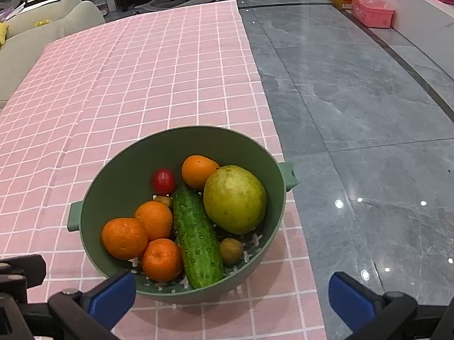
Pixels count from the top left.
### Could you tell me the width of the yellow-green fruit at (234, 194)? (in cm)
6.6 cm, roughly.

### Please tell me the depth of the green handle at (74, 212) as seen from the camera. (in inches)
Around 11.3 in.

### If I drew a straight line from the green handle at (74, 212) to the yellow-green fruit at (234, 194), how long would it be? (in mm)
Around 157 mm, point to point.

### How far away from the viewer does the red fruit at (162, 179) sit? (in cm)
Depth: 35.7 cm.

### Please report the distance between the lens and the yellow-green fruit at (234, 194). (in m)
0.298 m or so.

